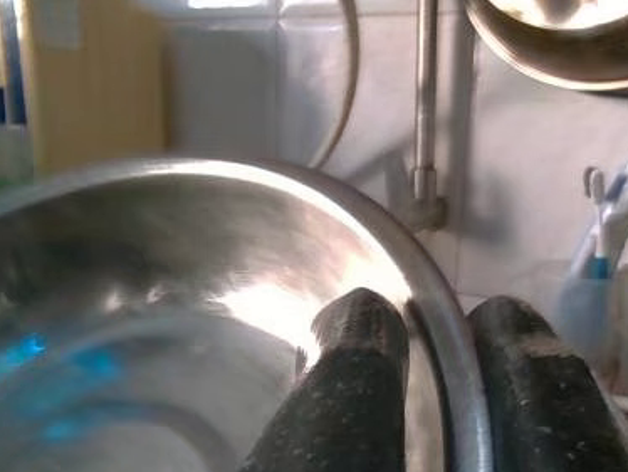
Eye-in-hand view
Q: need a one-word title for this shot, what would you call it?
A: Washroom
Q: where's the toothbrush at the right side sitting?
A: It's standing in a translucent bluish cup.
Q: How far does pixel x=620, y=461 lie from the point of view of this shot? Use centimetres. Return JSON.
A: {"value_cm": 5.9}
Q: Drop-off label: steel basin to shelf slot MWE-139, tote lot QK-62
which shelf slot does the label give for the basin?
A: Slot MWE-139
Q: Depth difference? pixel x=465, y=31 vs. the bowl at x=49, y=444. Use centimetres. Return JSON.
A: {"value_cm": 39.7}
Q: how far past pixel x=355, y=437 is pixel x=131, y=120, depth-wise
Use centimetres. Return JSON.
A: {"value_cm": 59.3}
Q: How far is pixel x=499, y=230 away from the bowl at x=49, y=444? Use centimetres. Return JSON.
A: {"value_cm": 46.6}
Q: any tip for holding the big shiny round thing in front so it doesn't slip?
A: Pinch the rim firmly, keep it level.
